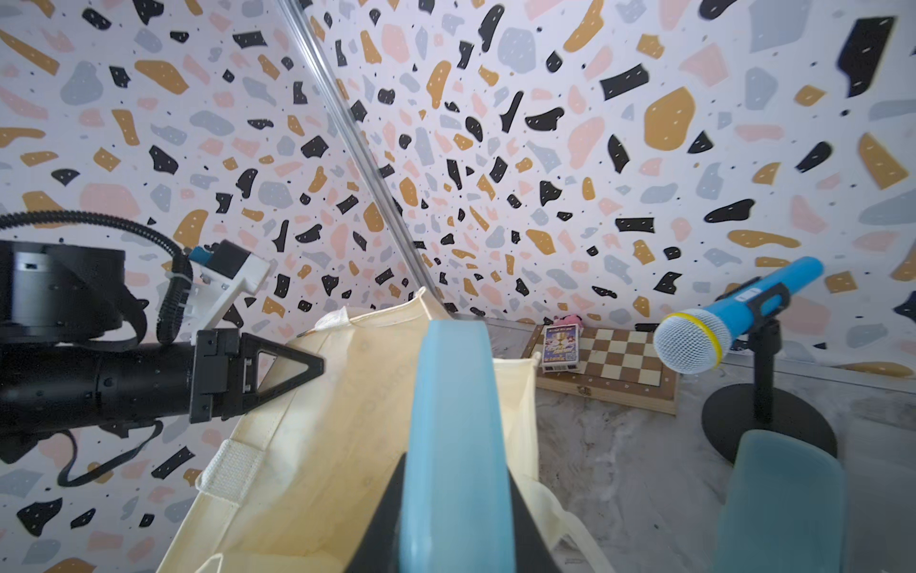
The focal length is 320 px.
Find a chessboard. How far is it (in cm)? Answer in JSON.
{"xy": [625, 375], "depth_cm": 48.1}
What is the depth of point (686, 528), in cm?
34.5
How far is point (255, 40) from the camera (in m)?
0.596
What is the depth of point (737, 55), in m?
0.334
